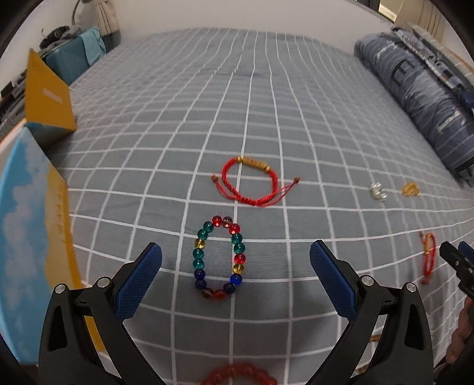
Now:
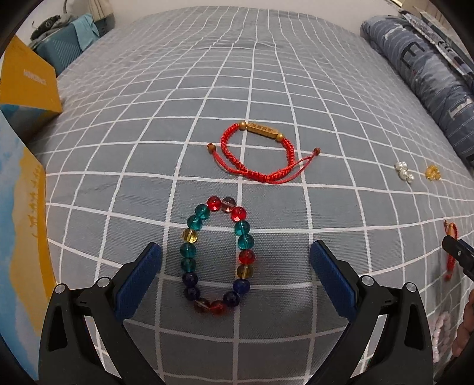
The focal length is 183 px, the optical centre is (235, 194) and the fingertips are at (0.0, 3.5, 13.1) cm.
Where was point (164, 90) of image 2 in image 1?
[173, 121]
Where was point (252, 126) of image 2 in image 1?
[246, 160]
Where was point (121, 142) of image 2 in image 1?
[140, 168]
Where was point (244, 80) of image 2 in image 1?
[241, 114]
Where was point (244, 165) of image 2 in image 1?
[239, 192]
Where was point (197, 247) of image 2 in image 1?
[204, 252]
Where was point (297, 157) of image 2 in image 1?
[280, 186]
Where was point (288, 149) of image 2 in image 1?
[273, 179]
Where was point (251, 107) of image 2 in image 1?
[246, 142]
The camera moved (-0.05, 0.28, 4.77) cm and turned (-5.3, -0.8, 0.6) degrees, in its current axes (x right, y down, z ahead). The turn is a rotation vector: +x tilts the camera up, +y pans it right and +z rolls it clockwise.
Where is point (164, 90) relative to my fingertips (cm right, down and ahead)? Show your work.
Match in image 1: (173, 121)
Lens distortion: too large to triangulate
Depth ≈ 20.1 cm
Right of the camera ≈ -9.5 cm
Down from the camera ≈ -13.9 cm
From the fingertips = (right, down, depth) − fingertips = (-9.5, -13.9, 20.1) − (0.0, 3.5, 13.1) = (-9.5, -17.4, 7.0) cm
Is that point where the fingertips would close? no
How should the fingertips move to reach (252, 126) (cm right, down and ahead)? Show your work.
Match in image 1: (246, 160)
Lens distortion: too large to triangulate
Depth ≈ 15.9 cm
Right of the camera ≈ 1.6 cm
Down from the camera ≈ -6.3 cm
From the fingertips = (right, down, depth) − fingertips = (1.6, -6.3, 15.9) − (0.0, 3.5, 13.1) = (1.6, -9.8, 2.8) cm
Is that point where the fingertips would close? no
